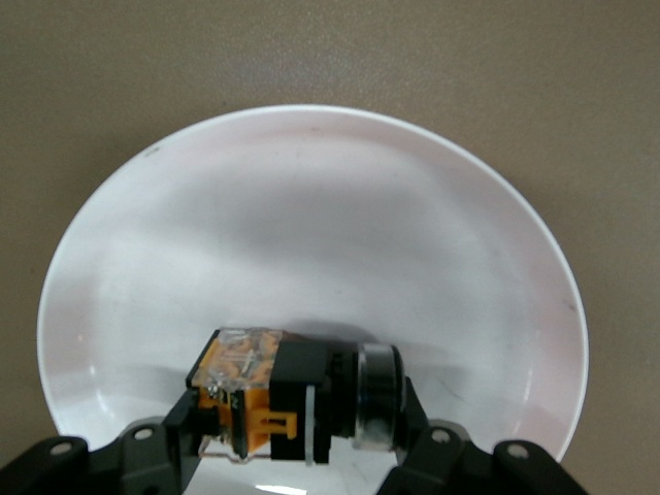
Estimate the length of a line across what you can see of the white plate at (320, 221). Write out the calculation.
Physical size ≈ 16.4 cm
Opposite edges: (49, 273), (574, 285)
Apparent size = √((574 - 49)² + (285 - 273)²) = 525 px
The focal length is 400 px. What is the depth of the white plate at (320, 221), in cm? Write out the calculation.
Depth = focal length · physical size / apparent size = 400 · 16.4 / 525 = 12.5 cm
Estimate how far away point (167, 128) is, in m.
0.132
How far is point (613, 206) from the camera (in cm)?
13.6
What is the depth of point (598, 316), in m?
0.146
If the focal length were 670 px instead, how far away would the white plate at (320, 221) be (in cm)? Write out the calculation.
Depth = focal length · physical size / apparent size = 670 · 16.4 / 525 = 20.9 cm
